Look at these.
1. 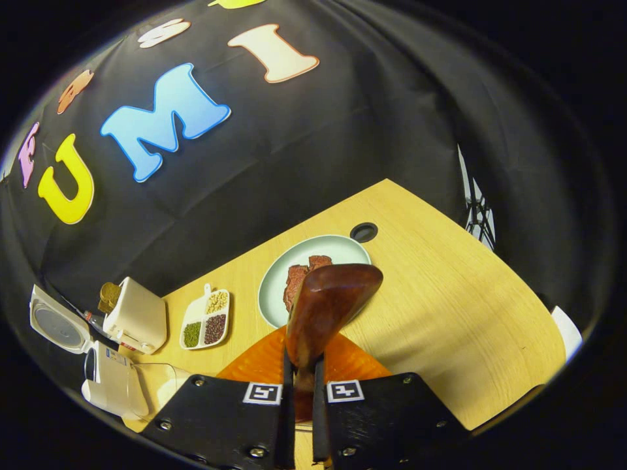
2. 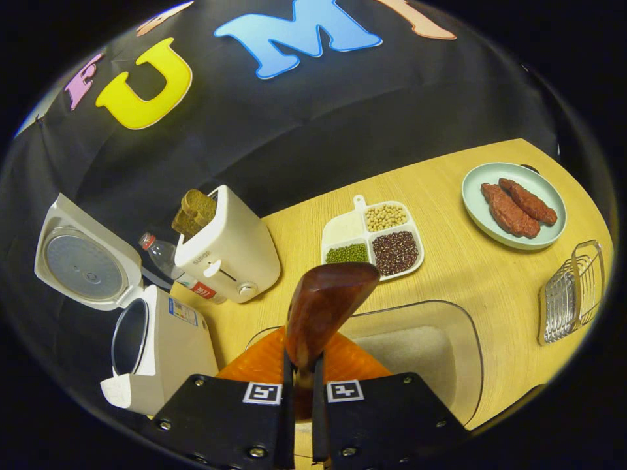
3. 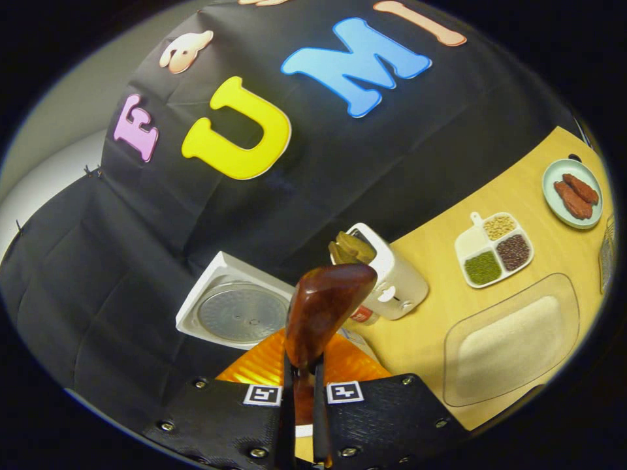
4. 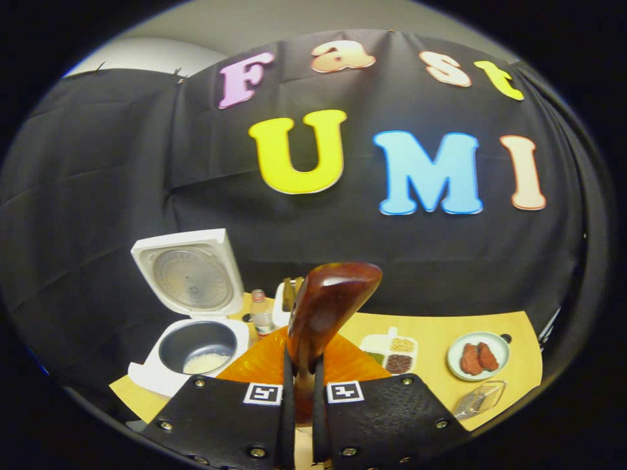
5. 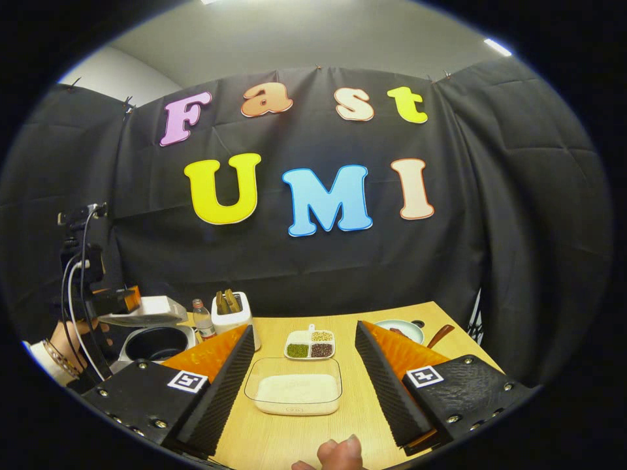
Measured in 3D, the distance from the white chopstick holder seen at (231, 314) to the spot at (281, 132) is 814 millimetres.
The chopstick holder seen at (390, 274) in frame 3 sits 346 millimetres from the camera.
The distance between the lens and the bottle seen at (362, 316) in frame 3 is 457 millimetres.
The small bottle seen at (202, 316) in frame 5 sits 520 millimetres from the camera.
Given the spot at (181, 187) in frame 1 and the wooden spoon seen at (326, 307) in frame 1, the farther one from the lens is the spot at (181, 187) in frame 1.
